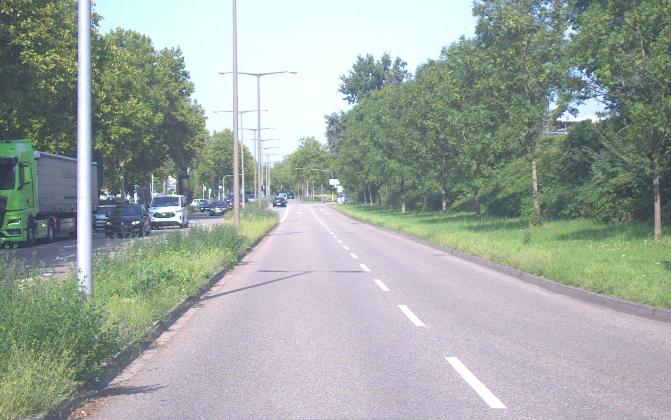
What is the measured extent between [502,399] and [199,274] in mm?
10294

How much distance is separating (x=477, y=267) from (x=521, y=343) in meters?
17.0

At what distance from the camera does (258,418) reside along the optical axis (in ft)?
29.0

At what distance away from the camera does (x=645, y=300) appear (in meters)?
17.2

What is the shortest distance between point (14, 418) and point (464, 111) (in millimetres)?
41887

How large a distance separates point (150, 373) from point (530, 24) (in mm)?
33814

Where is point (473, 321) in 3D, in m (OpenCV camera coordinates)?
(1.95, 1.59, 16.63)

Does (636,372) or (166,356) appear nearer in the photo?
(636,372)

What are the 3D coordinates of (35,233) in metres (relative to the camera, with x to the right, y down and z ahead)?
(-10.52, 0.98, 42.26)

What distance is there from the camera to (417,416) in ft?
29.2

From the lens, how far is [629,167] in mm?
45393

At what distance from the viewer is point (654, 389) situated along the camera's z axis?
1045 cm

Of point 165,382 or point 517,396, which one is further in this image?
point 165,382

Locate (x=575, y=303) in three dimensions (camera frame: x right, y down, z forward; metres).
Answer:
(4.04, 1.62, 20.02)

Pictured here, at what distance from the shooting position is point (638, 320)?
55.9 ft

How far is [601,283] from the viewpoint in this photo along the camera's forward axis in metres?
20.0

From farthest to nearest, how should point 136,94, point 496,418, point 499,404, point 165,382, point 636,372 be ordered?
1. point 136,94
2. point 636,372
3. point 165,382
4. point 499,404
5. point 496,418

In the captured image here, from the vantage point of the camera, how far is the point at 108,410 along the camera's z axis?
29.8 feet

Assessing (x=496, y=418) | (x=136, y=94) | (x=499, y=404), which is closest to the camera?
(x=496, y=418)

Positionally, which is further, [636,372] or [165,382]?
[636,372]

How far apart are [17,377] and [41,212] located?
3588 cm

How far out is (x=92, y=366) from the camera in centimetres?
883

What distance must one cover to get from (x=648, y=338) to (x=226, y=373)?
5.95 metres
